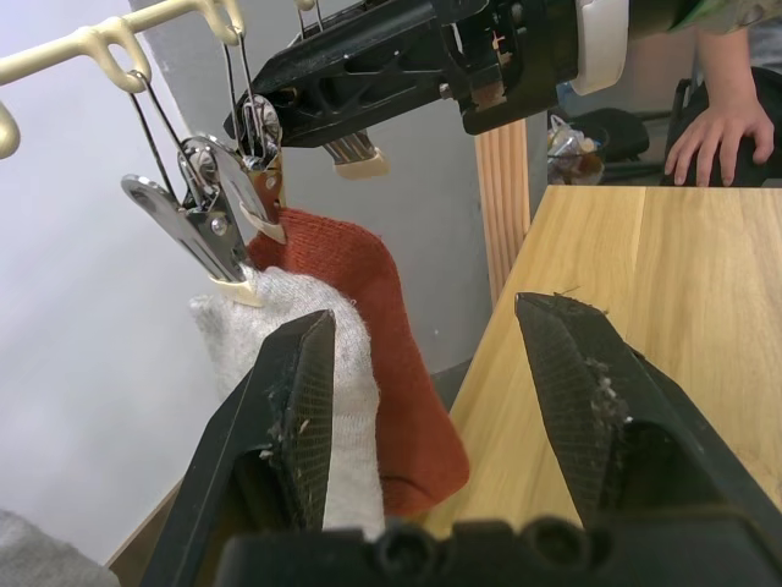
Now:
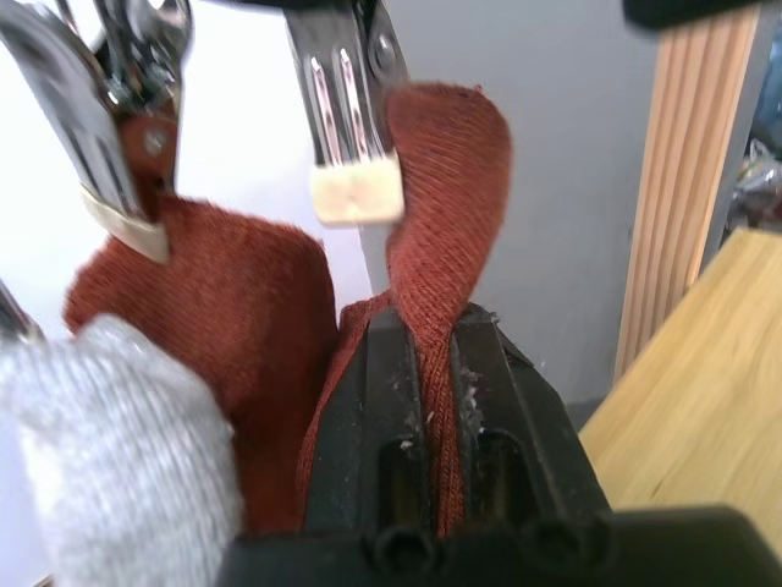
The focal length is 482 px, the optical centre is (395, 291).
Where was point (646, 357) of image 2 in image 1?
[510, 284]
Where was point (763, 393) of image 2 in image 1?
[582, 287]
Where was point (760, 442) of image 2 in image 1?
hidden
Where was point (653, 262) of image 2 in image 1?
[499, 220]
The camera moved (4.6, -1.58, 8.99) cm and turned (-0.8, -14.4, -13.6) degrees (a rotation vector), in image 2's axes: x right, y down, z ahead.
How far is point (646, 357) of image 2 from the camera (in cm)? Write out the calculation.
Same point in image 1: (510, 284)
Lens distortion: small
Corrected for the turn = (510, 284) rotated by (0.8, 14.4, 13.6) degrees = (647, 322)
Parallax in y = 322 - 357 = -35 px
Pixels from centre = 322 - 291 = 31 px
Depth = (focal length × move down - pixels from centre × move ahead) / parallax = (482 × (-1.58) - 31 × 8.99) / (-35) = (-761.56 - 278.69) / (-35) = -1040.25 / (-35) = 29.7 cm
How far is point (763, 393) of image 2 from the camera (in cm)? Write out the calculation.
Same point in image 1: (582, 287)
Lens distortion: small
Corrected for the turn = (582, 287) rotated by (0.8, 14.4, 13.6) degrees = (734, 345)
Parallax in y = 345 - 393 = -48 px
Pixels from centre = 345 - 291 = 54 px
Depth = (focal length × move down - pixels from centre × move ahead) / parallax = (482 × (-1.58) - 54 × 8.99) / (-48) = (-761.56 - 485.46) / (-48) = -1247.02 / (-48) = 26.0 cm
